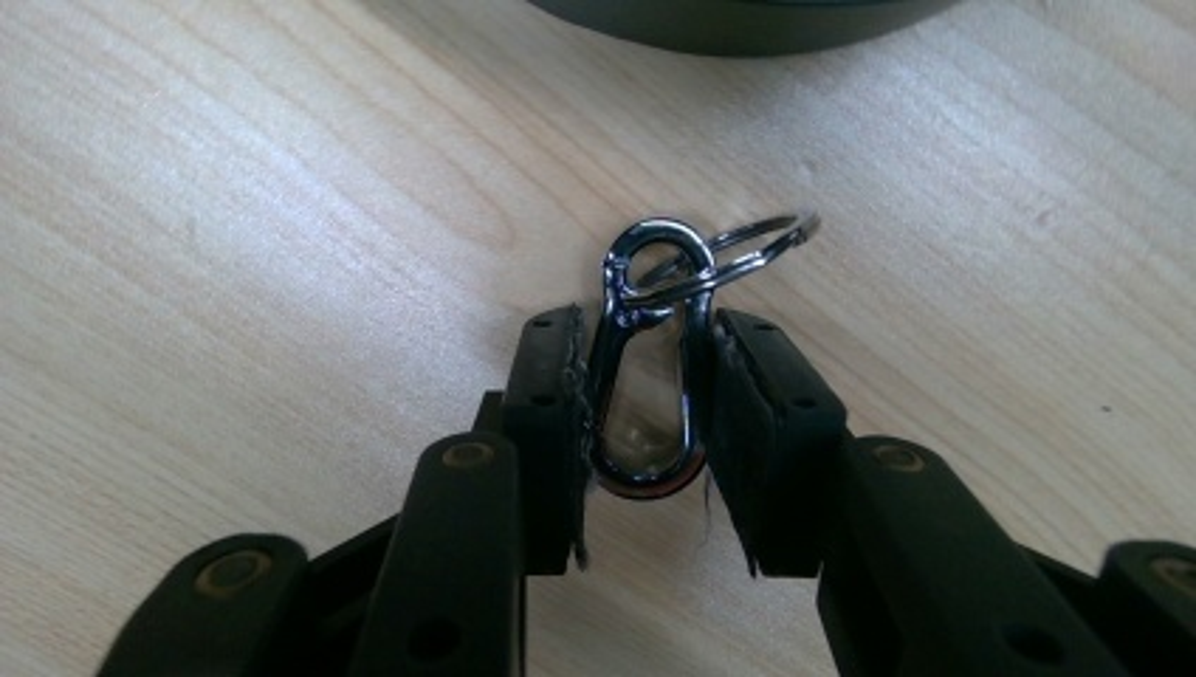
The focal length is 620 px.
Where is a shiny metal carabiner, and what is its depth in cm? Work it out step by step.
Pixel: (630, 317)
Endpoints: (591, 355), (706, 361)
Size in the image = √((706 − 591)² + (361 − 355)²) = 115 px
True size ≈ 1.7 cm
Distance from the camera = focal length × true size ÷ size in the image = 620 × 1.7 ÷ 115 = 9.2 cm
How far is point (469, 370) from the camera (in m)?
0.110
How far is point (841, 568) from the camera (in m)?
0.070
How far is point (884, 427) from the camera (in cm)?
11.3
